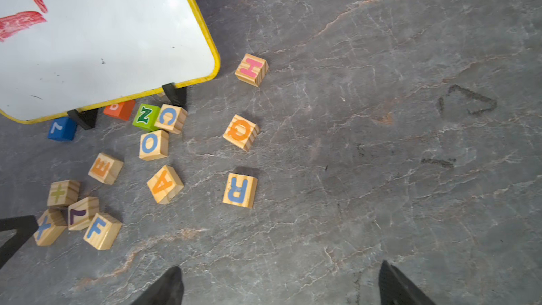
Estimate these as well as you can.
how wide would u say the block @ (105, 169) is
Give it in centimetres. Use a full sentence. For the block @ (105, 169), the width is 3.3 centimetres.
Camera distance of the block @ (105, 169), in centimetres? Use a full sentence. The distance from the camera to the block @ (105, 169) is 28.6 centimetres.
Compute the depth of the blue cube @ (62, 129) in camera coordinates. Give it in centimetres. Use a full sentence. The blue cube @ (62, 129) appears at a camera distance of 32.1 centimetres.
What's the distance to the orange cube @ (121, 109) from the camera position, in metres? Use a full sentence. Measured from the camera, the orange cube @ (121, 109) is 0.308 metres away.
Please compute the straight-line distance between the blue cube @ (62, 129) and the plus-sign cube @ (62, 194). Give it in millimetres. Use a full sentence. The estimated distance from the plus-sign cube @ (62, 194) to the blue cube @ (62, 129) is 91 millimetres.
